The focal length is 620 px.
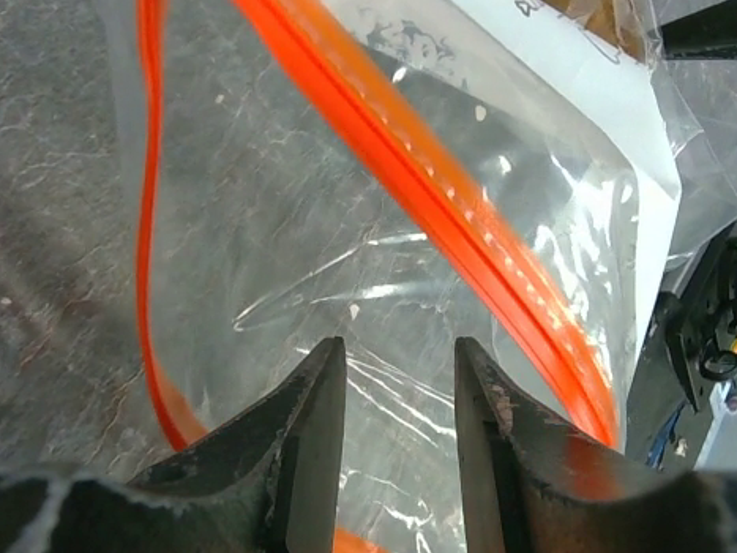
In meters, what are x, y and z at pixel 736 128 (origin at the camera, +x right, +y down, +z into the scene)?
(0.287, -0.115, 0.459)

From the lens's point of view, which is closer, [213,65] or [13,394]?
[13,394]

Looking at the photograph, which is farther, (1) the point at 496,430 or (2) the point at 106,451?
(2) the point at 106,451

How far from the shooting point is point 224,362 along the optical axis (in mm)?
163

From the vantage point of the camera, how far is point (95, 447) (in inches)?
5.57

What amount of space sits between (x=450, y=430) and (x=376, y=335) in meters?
0.054

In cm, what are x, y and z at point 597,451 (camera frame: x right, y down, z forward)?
(3.1, 2.4, 8.1)

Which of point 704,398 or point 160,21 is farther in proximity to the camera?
point 704,398

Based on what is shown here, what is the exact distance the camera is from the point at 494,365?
0.124 metres

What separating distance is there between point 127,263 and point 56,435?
0.040 metres

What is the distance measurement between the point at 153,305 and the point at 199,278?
0.013 m

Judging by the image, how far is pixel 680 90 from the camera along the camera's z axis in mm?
379

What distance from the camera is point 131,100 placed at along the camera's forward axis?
14.6 cm

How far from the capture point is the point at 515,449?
8.1cm

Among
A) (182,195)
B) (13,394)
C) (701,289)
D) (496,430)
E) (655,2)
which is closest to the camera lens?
(496,430)

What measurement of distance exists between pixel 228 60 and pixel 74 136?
4.5cm

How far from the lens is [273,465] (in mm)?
81

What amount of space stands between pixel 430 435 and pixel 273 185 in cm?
10.5

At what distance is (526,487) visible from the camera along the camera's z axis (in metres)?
0.068

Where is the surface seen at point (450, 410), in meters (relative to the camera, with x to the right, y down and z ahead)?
(0.030, 0.049, 0.226)

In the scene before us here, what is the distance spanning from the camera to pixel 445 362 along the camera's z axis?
0.224m

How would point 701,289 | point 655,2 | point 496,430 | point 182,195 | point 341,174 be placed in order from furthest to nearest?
1. point 701,289
2. point 655,2
3. point 341,174
4. point 182,195
5. point 496,430

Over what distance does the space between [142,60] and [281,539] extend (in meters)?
0.119
